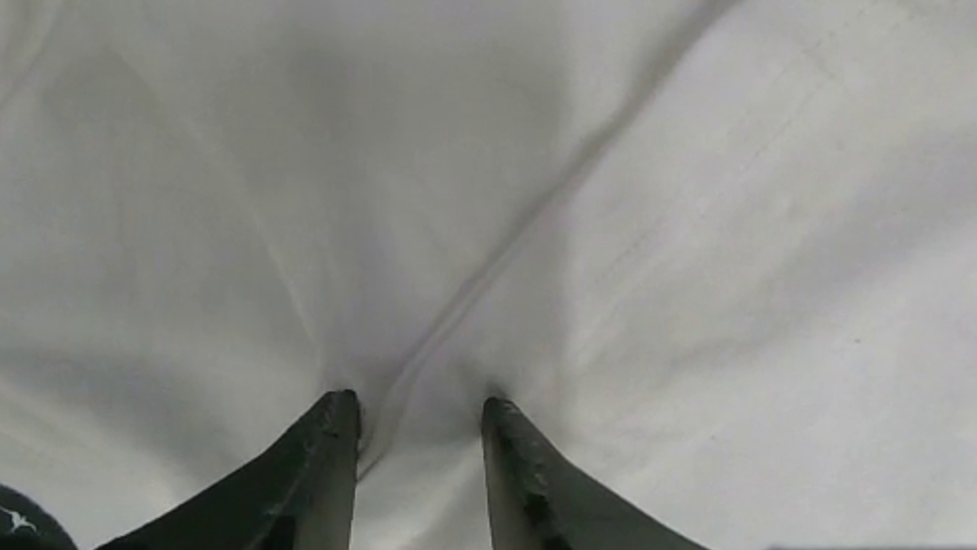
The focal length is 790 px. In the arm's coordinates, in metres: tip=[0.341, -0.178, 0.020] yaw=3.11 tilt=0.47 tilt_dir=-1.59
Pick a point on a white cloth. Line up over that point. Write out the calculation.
White cloth: pixel (388, 91)
Going straight down, the gripper lands at: (420, 420)
Error right in the image ≈ -0.006 m
Error up in the image ≈ 0.061 m
Image right, in the arm's axes = (cos(yaw), sin(yaw)) = (cos(3.11), sin(3.11)) = (-1.000, 0.032)
Image up, in the arm's axes = (-sin(yaw), cos(yaw)) = (-0.032, -1.000)
Move = error right · image right + error up · image up = -0.006 · (-1.000, 0.032) + 0.061 · (-0.032, -1.000) = (0.004, -0.061) m
Goal = tip + move = (0.341, -0.178) + (0.004, -0.061) = (0.345, -0.239) m
Length of the move = √(0.004² + (-0.061)²) = 0.061 m
Lined up before the move (within 0.02 m)? 0.061 ≥ 0.02, so no
